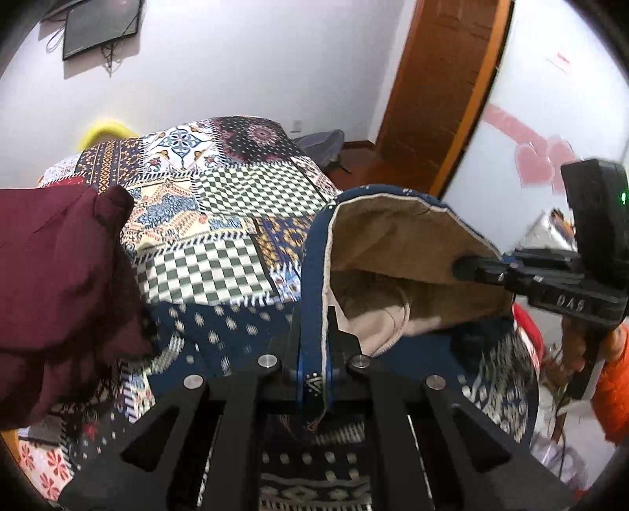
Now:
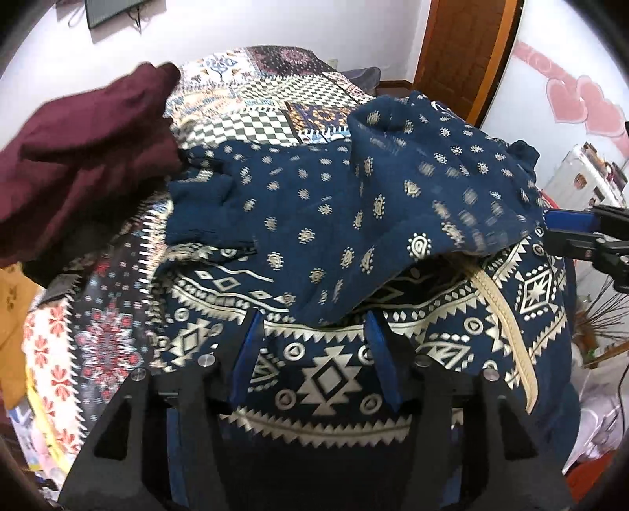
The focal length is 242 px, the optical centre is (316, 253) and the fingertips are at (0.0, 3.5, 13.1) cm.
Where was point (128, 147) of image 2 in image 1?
[90, 329]
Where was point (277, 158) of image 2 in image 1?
[257, 343]
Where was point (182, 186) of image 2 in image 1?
[159, 378]
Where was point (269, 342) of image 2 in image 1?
out of view
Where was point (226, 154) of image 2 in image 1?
[198, 329]
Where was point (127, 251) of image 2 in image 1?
[114, 425]
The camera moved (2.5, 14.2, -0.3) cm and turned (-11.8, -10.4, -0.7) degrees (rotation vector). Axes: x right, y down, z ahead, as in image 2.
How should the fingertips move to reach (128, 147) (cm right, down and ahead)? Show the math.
In image 1: (90, 329)
Lens distortion: too large to triangulate
Estimated depth ~ 16.4 cm
Right of the camera ~ -18.1 cm
Down from the camera ~ -10.2 cm
From the fingertips = (right, down, depth) - fingertips = (-18.1, -10.2, 16.4) - (0.0, 3.5, 13.1) = (-18.1, -13.7, 3.3) cm
Between the fingers? no
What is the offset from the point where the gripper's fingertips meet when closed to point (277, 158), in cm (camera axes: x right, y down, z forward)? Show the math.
In image 1: (257, 343)
Lens distortion: too large to triangulate
Estimated depth ~ 23.3 cm
Right of the camera ~ -3.9 cm
Down from the camera ~ -9.8 cm
From the fingertips = (right, down, depth) - fingertips = (-3.9, -9.8, 23.3) - (0.0, 3.5, 13.1) = (-3.9, -13.3, 10.2) cm
Between the fingers? no
